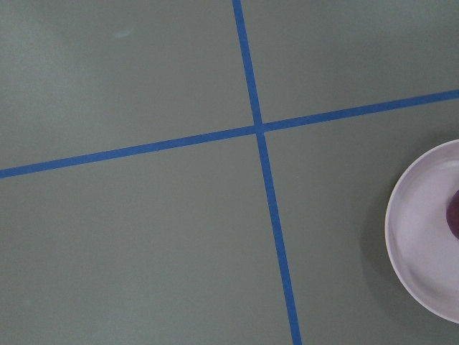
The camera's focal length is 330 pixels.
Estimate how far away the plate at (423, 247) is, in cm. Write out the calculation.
Actual size: about 15.9 cm
Edges: (422, 155), (422, 304)
Size in the image = 304 - 155 = 149 px
Depth = focal length * actual size / size in the image = 330 * 15.9 / 149 = 35.2 cm
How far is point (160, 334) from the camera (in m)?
0.390
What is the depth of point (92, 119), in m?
0.404
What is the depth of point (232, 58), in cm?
40.0
